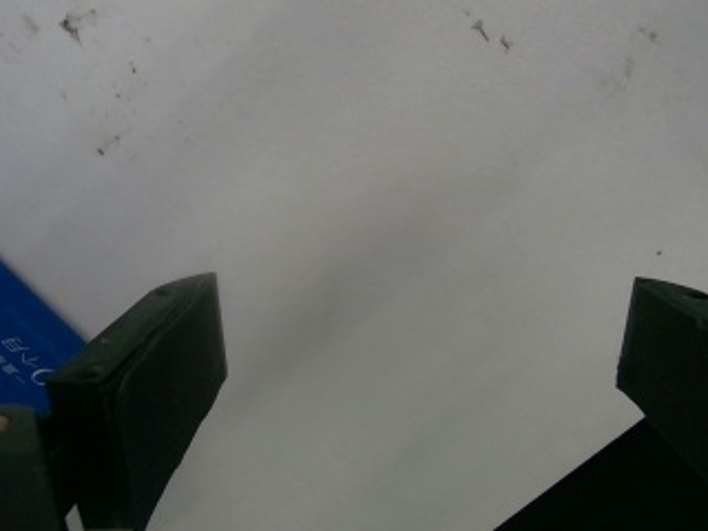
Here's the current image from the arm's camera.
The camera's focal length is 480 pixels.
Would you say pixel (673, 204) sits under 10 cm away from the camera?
No

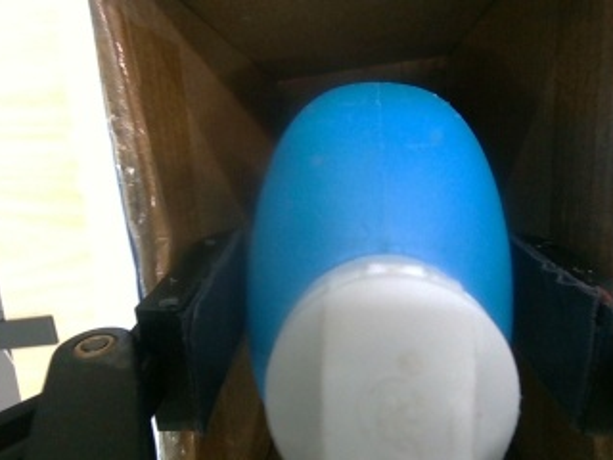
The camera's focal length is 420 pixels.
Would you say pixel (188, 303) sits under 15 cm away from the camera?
Yes

